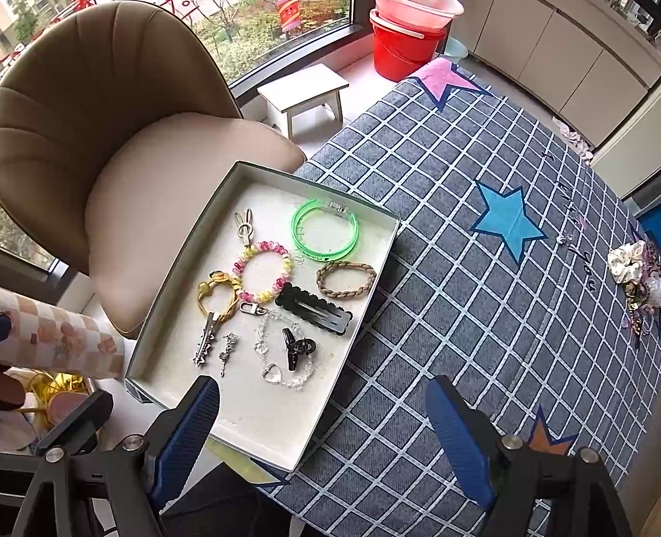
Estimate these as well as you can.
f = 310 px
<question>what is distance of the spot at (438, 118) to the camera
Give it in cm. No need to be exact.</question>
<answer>approx. 43 centimeters</answer>
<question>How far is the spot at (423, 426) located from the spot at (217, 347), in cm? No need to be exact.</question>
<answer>approx. 24 centimeters</answer>
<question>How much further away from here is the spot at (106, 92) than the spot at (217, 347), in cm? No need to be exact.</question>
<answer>approx. 13 centimeters</answer>
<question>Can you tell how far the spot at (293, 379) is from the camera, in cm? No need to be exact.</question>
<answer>approx. 30 centimeters</answer>
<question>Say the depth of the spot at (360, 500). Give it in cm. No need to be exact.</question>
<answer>approx. 26 centimeters</answer>
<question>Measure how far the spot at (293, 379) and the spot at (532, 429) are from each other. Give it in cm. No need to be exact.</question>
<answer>approx. 31 centimeters</answer>
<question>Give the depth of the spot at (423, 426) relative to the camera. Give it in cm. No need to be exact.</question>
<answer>approx. 29 centimeters</answer>
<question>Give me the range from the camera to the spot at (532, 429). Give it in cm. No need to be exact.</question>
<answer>approx. 28 centimeters</answer>
